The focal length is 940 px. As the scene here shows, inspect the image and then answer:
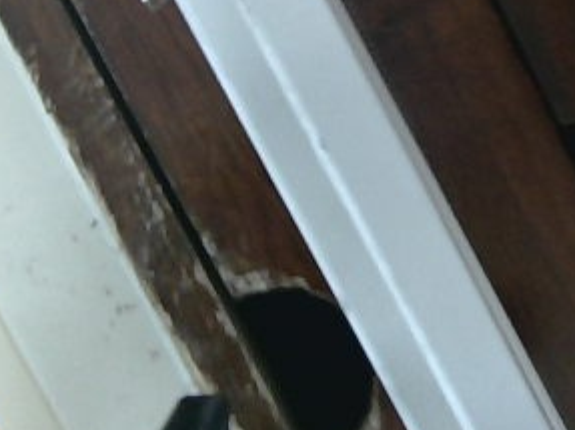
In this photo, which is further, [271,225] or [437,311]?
[271,225]

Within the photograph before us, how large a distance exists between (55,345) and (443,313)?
0.269 ft

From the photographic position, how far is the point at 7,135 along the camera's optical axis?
200mm

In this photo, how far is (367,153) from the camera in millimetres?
167

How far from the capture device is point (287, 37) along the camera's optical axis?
16.6 centimetres

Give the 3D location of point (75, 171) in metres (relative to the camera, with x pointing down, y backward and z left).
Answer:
(-0.009, -0.200, 0.042)

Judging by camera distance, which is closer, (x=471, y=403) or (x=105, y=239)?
(x=471, y=403)

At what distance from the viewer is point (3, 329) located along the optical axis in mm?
203

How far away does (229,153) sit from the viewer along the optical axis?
0.648 feet

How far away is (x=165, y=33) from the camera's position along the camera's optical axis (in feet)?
0.64

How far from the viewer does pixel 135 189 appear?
196 mm

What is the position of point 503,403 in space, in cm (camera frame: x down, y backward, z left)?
(3.5, -17.3, -4.0)

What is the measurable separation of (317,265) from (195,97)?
43 mm

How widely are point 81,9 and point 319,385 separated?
0.298 ft

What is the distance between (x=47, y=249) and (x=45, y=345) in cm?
2.0

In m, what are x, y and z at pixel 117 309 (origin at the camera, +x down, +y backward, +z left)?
(0.019, -0.203, 0.034)

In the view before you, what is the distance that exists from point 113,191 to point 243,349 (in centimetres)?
4.1

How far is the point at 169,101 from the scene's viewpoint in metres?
0.20

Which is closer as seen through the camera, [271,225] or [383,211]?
[383,211]

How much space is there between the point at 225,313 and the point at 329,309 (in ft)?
0.07

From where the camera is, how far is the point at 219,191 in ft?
0.65
